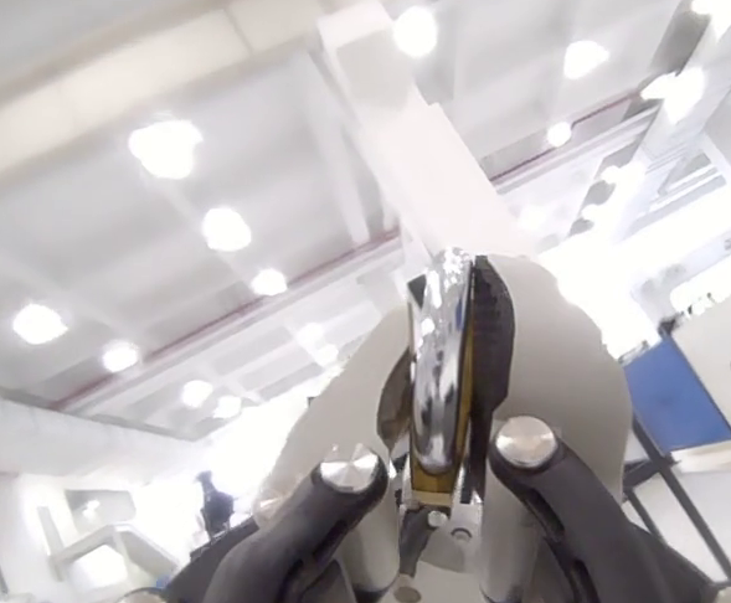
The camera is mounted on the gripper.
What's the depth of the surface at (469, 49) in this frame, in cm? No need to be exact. 373cm
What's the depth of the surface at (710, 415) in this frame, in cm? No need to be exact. 388cm
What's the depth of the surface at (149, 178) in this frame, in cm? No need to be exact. 382cm
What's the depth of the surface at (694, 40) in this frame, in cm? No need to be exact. 452cm
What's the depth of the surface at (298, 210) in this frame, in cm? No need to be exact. 468cm
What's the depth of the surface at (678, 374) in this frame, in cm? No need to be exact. 409cm
